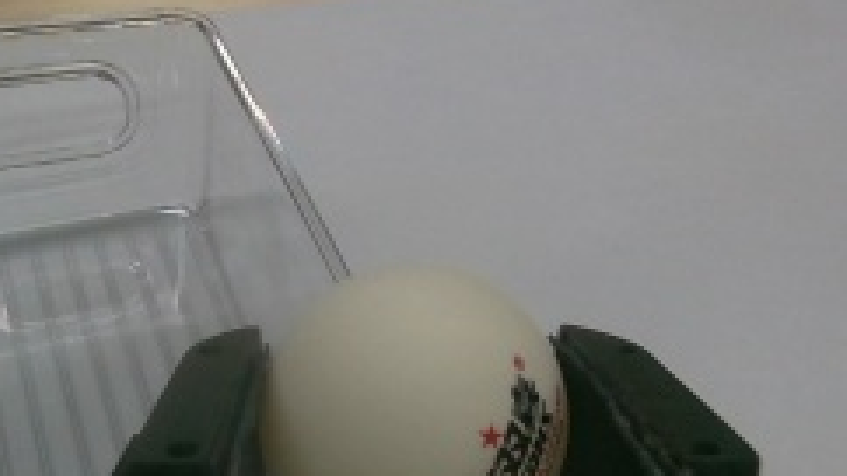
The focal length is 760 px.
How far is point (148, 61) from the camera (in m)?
0.22
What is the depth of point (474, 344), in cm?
7.3
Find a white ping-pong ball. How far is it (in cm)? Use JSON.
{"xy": [414, 400], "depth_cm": 7.1}
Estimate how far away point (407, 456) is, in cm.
7.2
